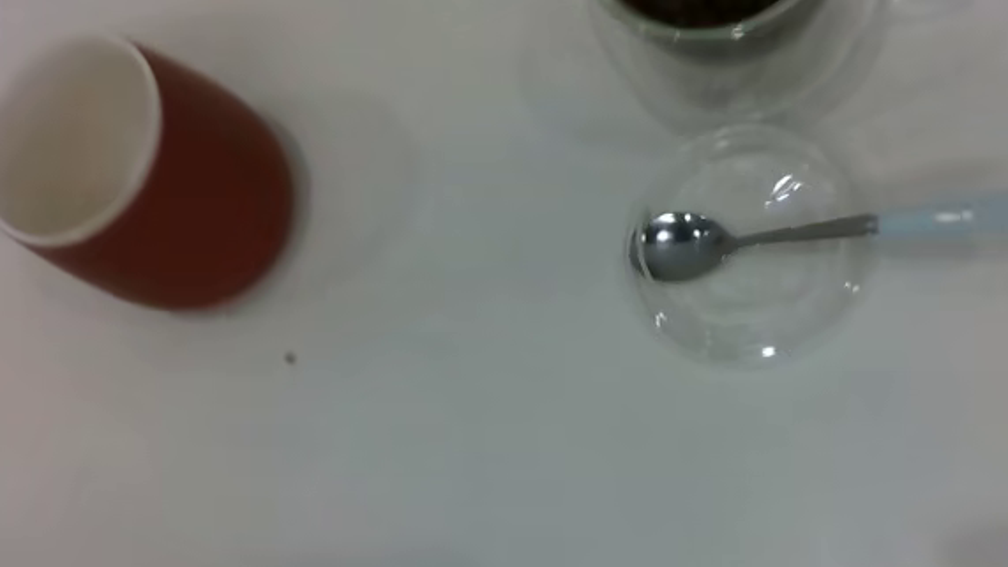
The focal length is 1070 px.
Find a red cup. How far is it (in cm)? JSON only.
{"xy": [147, 182], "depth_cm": 36.6}
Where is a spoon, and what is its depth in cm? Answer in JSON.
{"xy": [680, 246], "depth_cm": 40.0}
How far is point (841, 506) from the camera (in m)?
0.370
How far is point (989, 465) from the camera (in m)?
0.359
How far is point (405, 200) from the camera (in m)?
0.438
